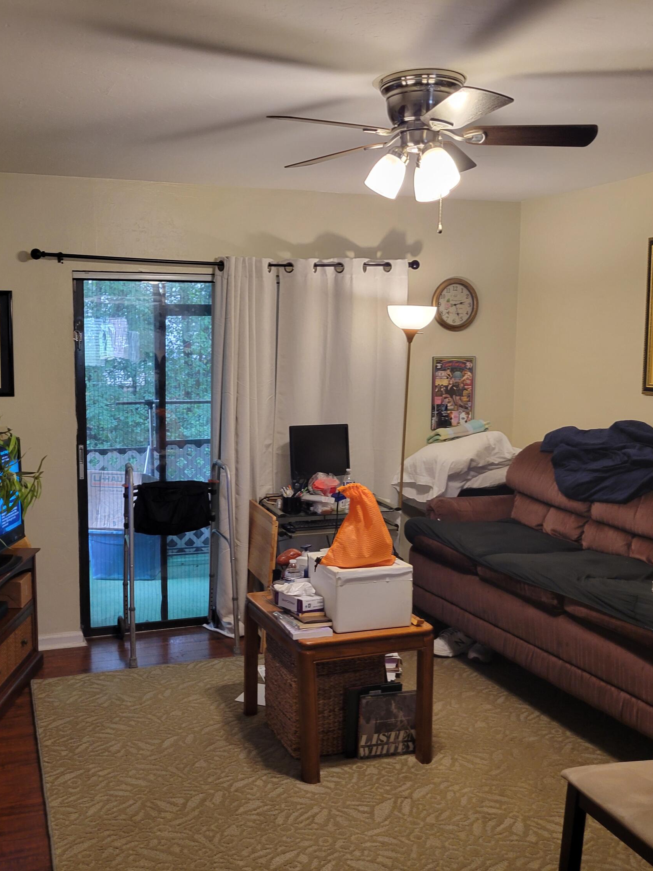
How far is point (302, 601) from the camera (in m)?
3.30
